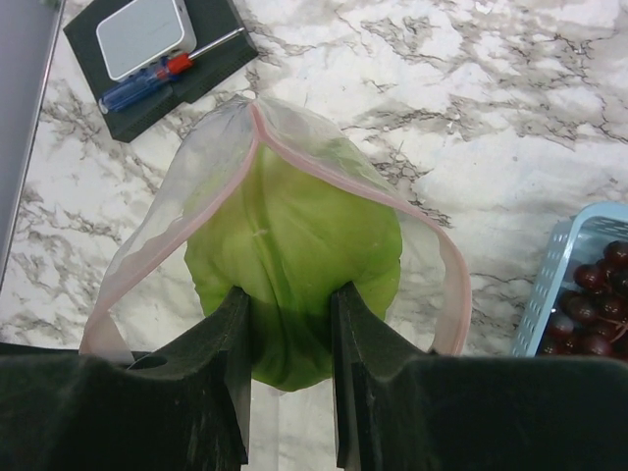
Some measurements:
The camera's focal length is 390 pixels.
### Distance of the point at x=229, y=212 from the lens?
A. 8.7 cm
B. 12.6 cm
B.

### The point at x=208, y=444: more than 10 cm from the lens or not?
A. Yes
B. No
B.

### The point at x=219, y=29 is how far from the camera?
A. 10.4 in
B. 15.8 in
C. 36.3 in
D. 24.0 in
B.

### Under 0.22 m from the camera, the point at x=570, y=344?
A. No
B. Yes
A.

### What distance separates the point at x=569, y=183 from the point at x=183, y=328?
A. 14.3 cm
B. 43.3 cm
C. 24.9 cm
B.

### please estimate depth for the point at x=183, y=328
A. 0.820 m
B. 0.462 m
B.

